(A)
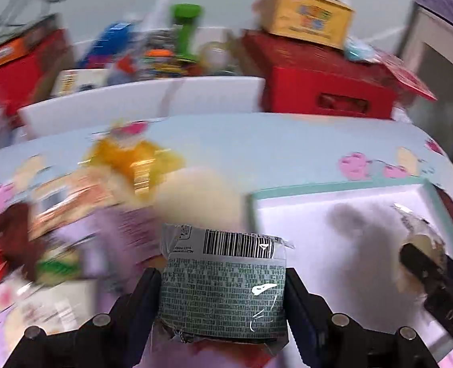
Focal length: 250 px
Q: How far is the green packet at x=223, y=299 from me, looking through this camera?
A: 98 mm
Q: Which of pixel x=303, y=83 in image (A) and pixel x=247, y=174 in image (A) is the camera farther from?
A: pixel x=303, y=83 in image (A)
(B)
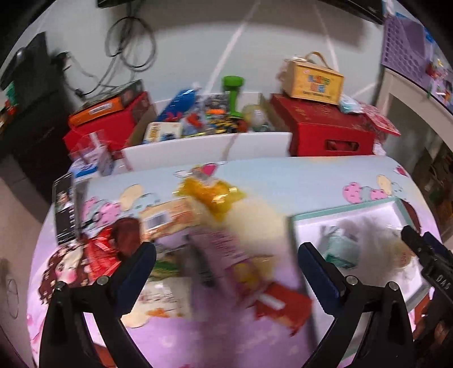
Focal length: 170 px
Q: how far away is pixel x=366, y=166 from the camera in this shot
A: 350 mm
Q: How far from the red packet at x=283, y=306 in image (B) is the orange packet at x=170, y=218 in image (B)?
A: 191 mm
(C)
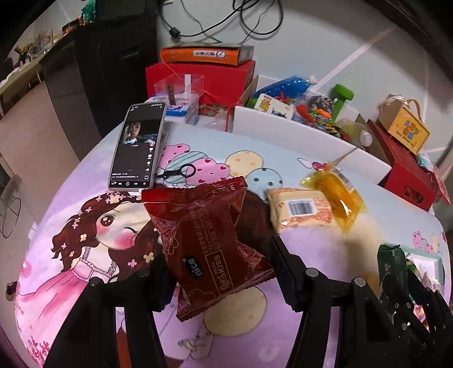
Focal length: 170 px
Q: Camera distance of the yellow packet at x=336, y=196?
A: 217 mm
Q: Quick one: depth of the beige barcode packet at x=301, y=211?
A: 190 mm
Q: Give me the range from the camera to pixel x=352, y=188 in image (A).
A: 269 mm
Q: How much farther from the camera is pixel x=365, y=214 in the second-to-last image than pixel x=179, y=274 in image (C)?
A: 181 mm
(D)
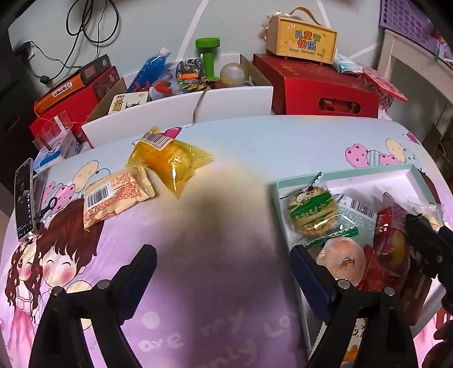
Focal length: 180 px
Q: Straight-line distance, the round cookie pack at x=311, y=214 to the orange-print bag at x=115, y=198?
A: 208 mm
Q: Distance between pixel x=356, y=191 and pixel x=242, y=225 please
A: 163 mm
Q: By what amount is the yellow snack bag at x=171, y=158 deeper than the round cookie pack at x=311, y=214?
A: 48 mm
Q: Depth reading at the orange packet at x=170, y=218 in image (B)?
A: 243 mm
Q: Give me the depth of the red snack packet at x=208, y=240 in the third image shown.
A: 86 mm
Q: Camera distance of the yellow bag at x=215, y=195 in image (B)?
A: 267 mm
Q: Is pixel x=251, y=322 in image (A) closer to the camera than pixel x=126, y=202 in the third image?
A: yes
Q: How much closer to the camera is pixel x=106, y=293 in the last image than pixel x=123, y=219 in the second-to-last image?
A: 142 mm
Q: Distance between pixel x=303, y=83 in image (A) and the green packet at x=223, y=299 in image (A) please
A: 427 mm
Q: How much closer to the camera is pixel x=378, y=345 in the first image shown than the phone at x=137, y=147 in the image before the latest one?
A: 180 mm
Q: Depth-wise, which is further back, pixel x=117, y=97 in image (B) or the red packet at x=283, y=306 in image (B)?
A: pixel x=117, y=97 in image (B)
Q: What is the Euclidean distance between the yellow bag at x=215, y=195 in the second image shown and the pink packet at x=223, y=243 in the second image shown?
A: 94 mm
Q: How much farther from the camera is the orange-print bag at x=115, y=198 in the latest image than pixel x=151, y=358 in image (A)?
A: 26 mm
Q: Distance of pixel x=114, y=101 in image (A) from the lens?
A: 339 mm
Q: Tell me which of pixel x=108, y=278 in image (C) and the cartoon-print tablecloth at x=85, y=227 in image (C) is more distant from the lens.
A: the cartoon-print tablecloth at x=85, y=227 in image (C)
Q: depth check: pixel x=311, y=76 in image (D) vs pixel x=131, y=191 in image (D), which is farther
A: pixel x=311, y=76 in image (D)
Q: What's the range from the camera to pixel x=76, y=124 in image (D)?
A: 377 mm
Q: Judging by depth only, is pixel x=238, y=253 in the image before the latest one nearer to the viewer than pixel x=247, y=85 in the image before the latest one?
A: yes
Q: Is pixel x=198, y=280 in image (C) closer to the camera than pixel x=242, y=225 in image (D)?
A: yes
